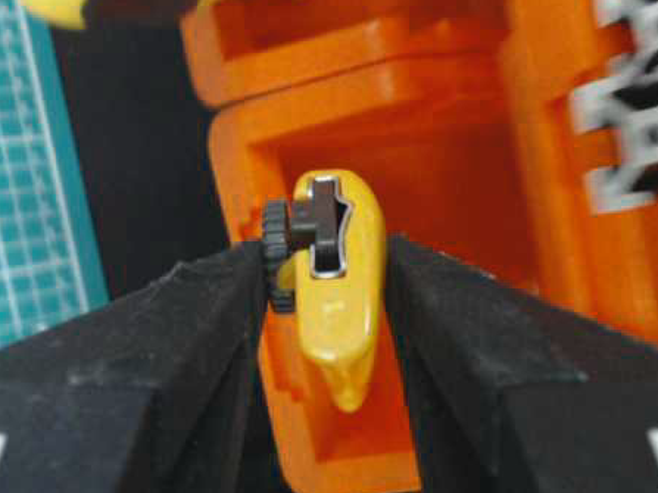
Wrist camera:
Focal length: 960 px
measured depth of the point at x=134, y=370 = 8.6 cm
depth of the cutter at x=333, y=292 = 12.8 cm
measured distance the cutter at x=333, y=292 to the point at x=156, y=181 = 27.8 cm
